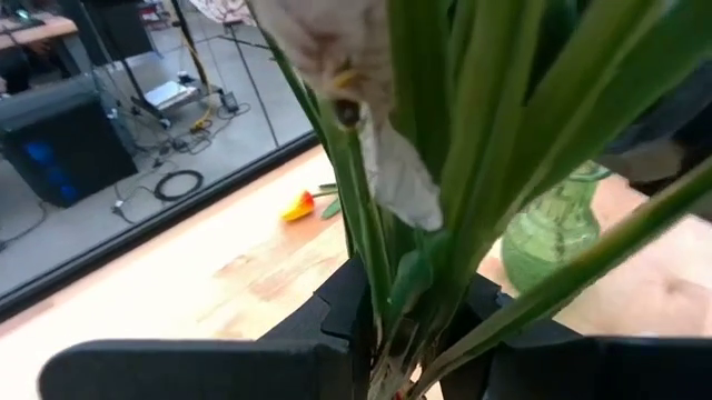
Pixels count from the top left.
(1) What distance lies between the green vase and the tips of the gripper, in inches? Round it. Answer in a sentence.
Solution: That's about 9 inches.
